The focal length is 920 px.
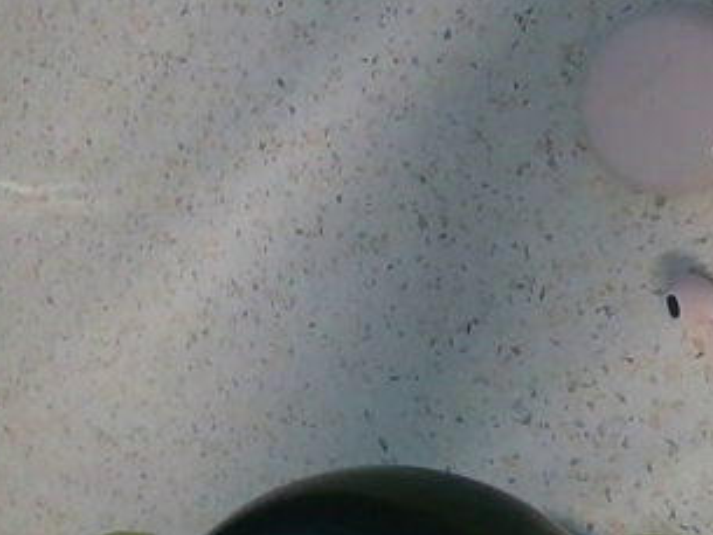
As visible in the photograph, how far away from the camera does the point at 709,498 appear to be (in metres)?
0.26

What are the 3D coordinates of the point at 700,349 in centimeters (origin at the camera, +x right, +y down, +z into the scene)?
(9.6, 2.3, 25.2)

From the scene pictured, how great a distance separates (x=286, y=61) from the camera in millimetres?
348

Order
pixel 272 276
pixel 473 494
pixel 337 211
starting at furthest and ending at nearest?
pixel 272 276, pixel 337 211, pixel 473 494

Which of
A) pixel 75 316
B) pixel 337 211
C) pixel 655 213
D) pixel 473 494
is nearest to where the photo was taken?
pixel 473 494

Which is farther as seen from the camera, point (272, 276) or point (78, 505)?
point (78, 505)

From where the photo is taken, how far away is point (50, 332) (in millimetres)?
494

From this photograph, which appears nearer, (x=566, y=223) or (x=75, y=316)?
(x=566, y=223)

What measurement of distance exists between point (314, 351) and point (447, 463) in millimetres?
71

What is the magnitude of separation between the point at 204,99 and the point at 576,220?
0.18 m

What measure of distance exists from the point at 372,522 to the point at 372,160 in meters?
0.26

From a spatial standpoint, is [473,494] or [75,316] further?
[75,316]

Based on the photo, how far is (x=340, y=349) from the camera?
348mm

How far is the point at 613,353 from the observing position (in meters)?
0.27

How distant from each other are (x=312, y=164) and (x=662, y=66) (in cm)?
15.0

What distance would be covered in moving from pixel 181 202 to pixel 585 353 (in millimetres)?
200

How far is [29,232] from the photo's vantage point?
19.53 inches

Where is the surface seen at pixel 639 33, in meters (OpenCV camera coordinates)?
(0.073, -0.060, 0.233)

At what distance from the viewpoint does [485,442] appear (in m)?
0.31

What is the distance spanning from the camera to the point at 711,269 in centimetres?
24.7

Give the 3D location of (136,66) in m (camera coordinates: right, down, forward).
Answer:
(-0.098, -0.090, 0.413)

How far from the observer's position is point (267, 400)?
0.38 meters

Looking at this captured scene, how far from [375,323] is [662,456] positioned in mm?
113
